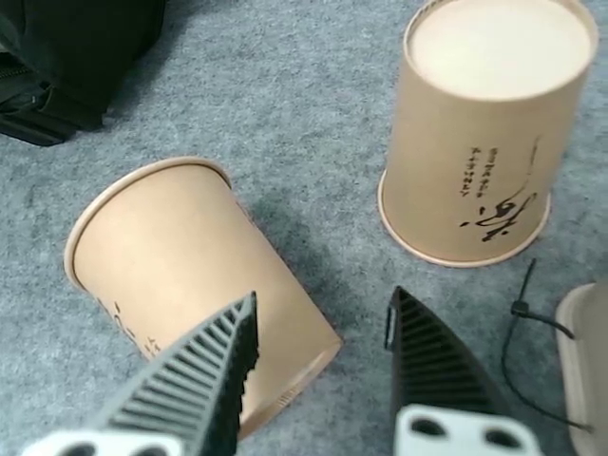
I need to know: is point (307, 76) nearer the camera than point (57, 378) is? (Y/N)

N

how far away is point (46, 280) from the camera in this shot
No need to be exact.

240 mm.

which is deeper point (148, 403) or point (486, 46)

Point (486, 46), I'd say.

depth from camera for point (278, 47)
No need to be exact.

Point (278, 47) sits about 294 mm away.

